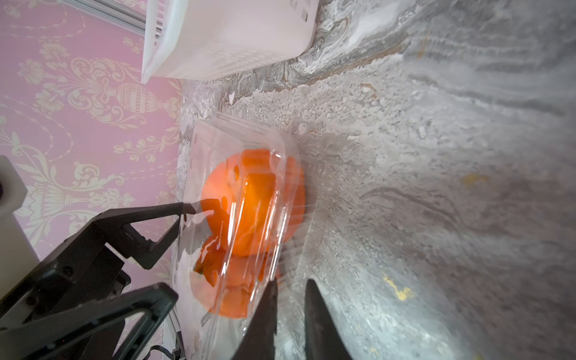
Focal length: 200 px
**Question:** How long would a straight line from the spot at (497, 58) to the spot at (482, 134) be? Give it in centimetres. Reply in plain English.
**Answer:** The segment joining the spot at (497, 58) and the spot at (482, 134) has a length of 3.0cm.

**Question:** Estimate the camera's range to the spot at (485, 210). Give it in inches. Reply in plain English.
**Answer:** The z-distance from the camera to the spot at (485, 210) is 3.3in.

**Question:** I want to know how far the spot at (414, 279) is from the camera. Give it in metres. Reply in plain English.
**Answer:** Seen from the camera, the spot at (414, 279) lies at a depth of 0.104m.

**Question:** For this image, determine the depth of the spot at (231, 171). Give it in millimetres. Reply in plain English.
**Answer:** Measured from the camera, the spot at (231, 171) is 144mm away.

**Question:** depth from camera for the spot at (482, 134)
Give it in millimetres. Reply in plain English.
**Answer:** The spot at (482, 134) lies at roughly 87mm from the camera.

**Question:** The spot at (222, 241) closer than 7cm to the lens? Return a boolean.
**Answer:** false

